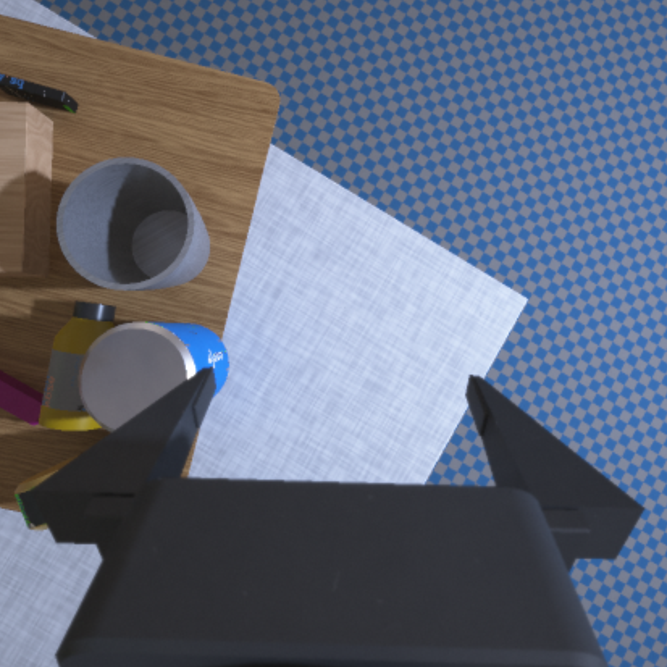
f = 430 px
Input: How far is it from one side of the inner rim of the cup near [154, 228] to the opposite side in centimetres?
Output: 8.5 cm.
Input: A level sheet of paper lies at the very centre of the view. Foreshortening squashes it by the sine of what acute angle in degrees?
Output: 88°.
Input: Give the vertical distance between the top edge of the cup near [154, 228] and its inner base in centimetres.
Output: 8.4 cm.
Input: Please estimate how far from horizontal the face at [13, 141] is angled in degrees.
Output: 0°.
